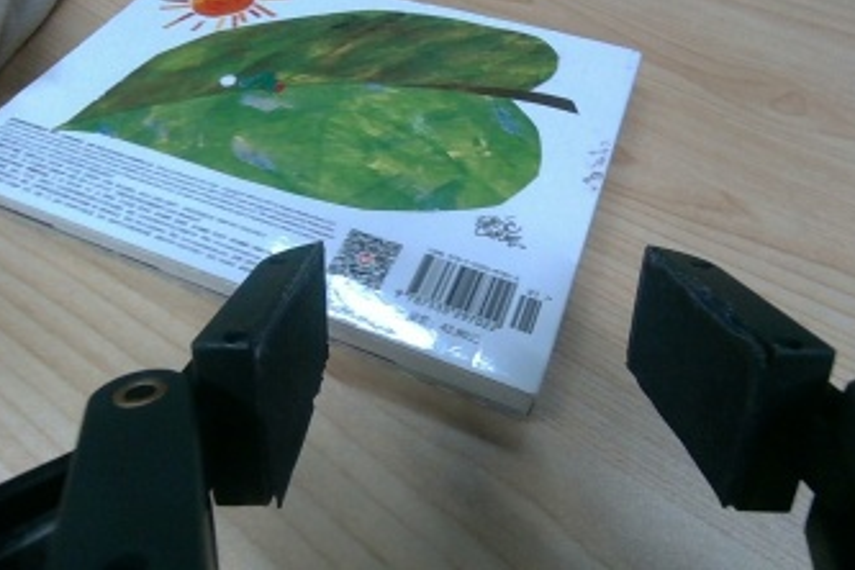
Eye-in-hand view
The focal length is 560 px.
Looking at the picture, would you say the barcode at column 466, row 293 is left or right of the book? right
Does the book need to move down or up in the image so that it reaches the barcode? down
